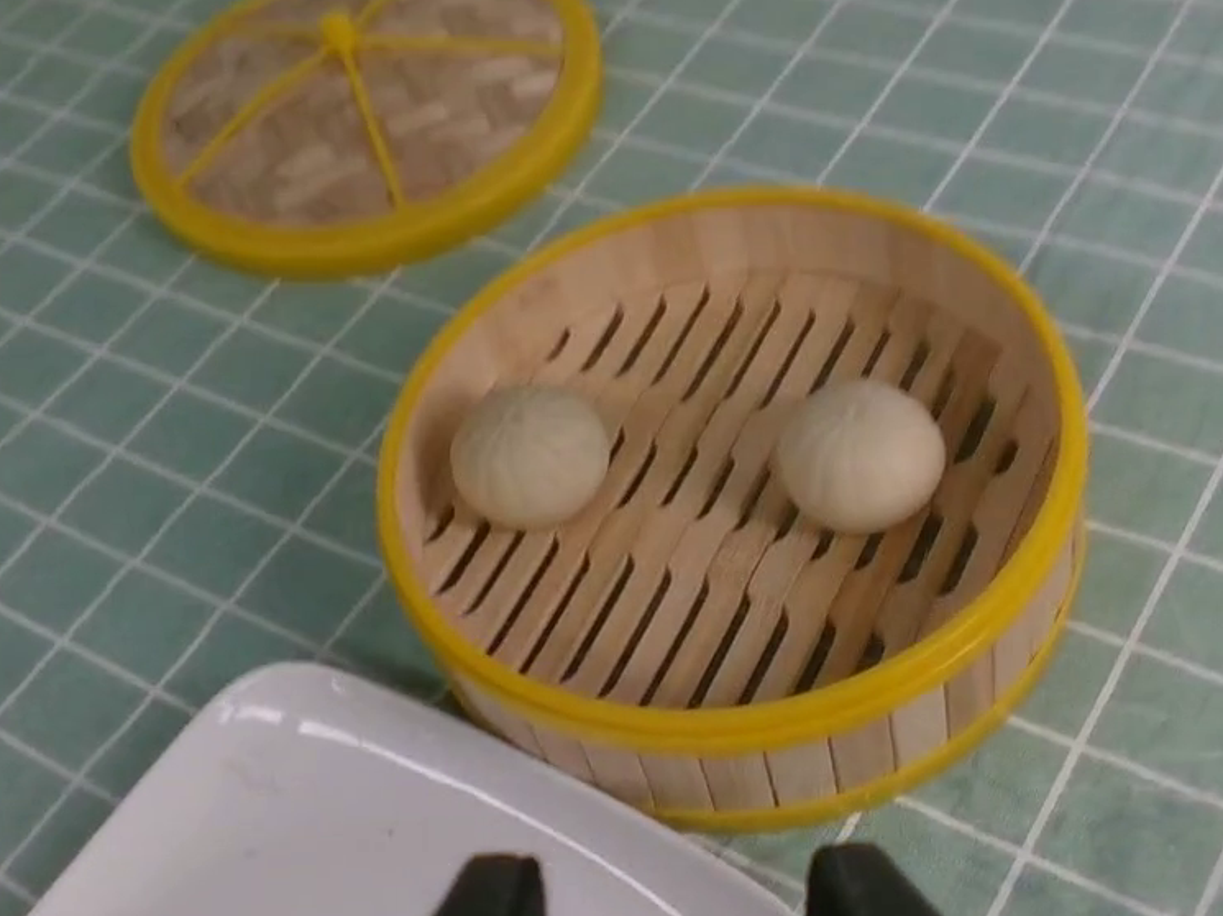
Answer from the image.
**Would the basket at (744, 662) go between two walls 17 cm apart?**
No

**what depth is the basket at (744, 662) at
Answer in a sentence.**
The estimated depth of the basket at (744, 662) from the camera is 46.6 cm.

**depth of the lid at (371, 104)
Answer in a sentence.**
The lid at (371, 104) is at a depth of 68.7 cm.

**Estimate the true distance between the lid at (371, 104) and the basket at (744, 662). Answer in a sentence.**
A straight line from the lid at (371, 104) to the basket at (744, 662) would be 36.3 cm long.

